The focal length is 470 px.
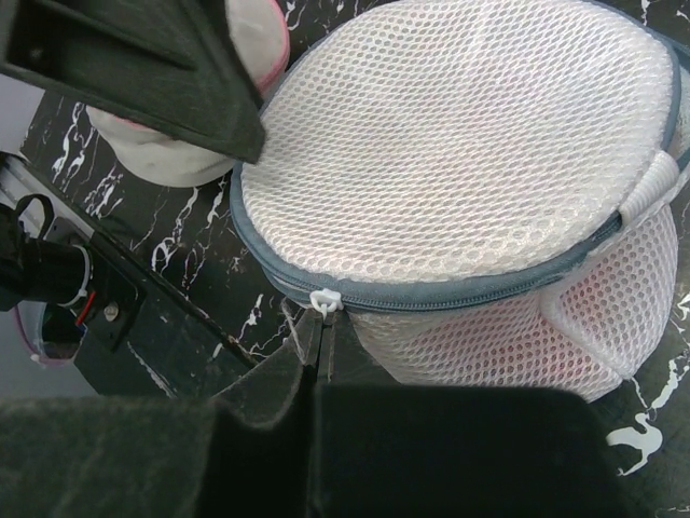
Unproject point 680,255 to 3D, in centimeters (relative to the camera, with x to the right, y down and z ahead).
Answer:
(17.2, -0.2, 23.6)

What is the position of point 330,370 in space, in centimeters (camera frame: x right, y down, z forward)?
(-0.3, 2.2, 9.1)

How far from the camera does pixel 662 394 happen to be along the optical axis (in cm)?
22.9

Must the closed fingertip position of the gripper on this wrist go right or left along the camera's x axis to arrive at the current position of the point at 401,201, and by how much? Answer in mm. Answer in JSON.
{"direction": "right", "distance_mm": 25}

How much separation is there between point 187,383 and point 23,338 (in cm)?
27.6

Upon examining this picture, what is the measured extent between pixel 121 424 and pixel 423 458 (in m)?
0.020

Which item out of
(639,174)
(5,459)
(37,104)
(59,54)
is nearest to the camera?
(5,459)

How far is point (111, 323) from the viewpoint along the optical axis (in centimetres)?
45.9

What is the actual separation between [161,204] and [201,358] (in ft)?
0.539

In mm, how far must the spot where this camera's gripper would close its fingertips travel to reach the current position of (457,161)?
66

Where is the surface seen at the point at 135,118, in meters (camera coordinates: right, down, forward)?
(-0.069, -0.046, 0.154)

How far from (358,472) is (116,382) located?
1.573 feet

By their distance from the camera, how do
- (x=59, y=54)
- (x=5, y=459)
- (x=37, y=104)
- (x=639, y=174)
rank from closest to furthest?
1. (x=5, y=459)
2. (x=639, y=174)
3. (x=59, y=54)
4. (x=37, y=104)

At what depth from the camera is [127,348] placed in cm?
44.7

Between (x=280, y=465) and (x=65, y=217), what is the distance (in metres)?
0.599

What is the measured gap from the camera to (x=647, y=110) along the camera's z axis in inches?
5.23

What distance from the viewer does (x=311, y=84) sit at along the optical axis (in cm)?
18.1

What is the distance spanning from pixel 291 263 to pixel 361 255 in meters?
0.023

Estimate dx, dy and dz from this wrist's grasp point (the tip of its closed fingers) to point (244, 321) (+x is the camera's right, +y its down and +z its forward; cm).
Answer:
(-7.5, 3.1, 22.8)

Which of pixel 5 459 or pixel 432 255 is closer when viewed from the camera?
pixel 5 459

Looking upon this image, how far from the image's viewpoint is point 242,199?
17.1cm

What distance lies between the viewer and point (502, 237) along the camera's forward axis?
0.428 ft

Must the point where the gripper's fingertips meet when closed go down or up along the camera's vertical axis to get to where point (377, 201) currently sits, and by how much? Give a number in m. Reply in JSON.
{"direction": "up", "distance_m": 0.038}

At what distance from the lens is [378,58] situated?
17.7cm

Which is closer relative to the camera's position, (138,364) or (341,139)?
(341,139)

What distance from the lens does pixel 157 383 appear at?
41.4cm

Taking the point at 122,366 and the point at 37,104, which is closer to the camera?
the point at 122,366
